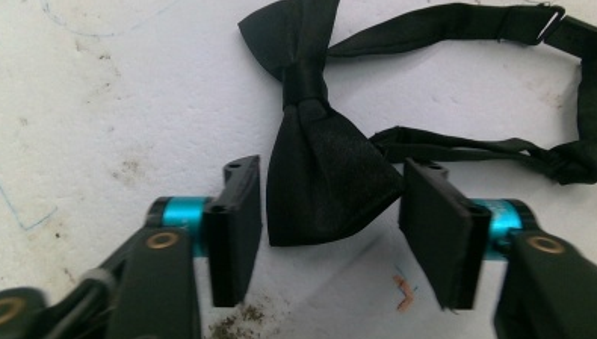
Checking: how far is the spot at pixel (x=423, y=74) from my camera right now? Approximately 13.2cm.
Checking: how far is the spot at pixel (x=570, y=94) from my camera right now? Approximately 12.6cm.
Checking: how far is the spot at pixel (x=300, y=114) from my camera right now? Approximately 10.4cm.
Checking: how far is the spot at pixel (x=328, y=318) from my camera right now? Approximately 10.8cm.
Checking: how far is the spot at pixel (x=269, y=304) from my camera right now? Approximately 11.0cm.
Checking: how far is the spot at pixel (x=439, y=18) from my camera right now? Approximately 12.9cm.
